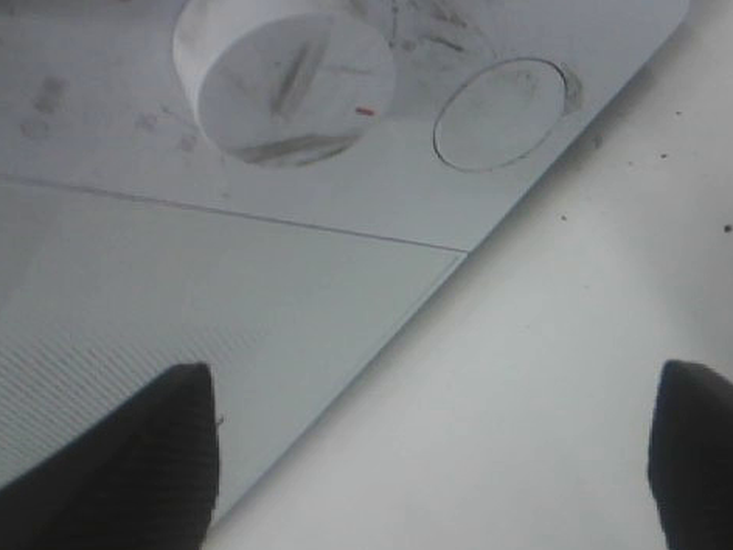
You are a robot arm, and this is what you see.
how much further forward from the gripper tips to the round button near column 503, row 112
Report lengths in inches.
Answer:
2.8 inches
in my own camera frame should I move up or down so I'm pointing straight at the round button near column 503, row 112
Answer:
Up
